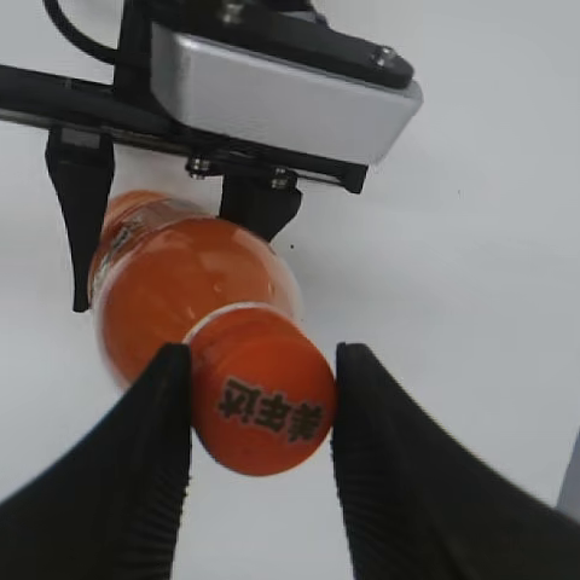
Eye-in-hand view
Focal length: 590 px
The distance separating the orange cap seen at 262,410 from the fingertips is 8 mm.
